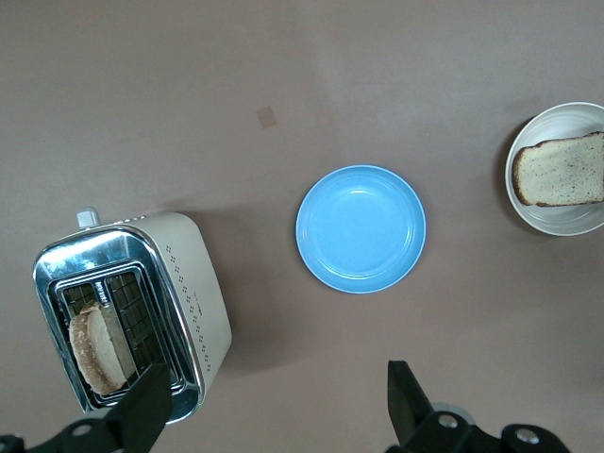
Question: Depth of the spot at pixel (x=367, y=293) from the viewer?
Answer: roughly 576mm

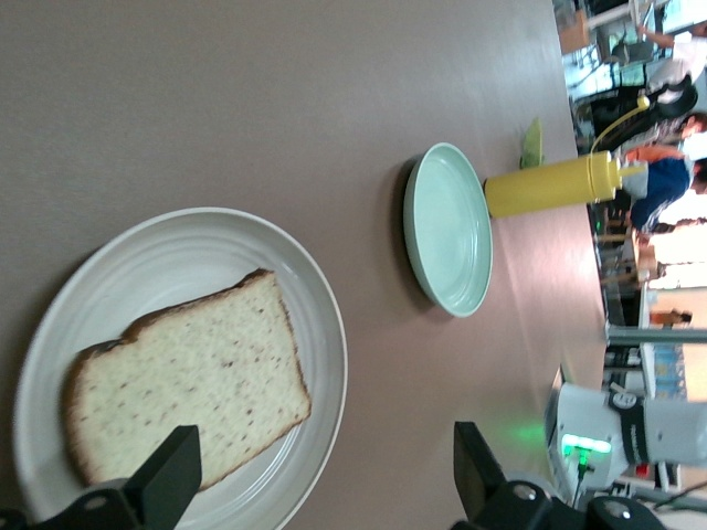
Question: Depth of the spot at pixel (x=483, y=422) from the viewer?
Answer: roughly 562mm

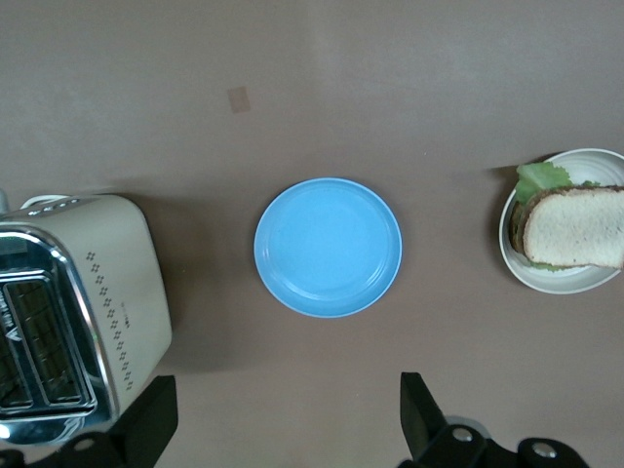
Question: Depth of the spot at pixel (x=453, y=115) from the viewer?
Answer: roughly 480mm

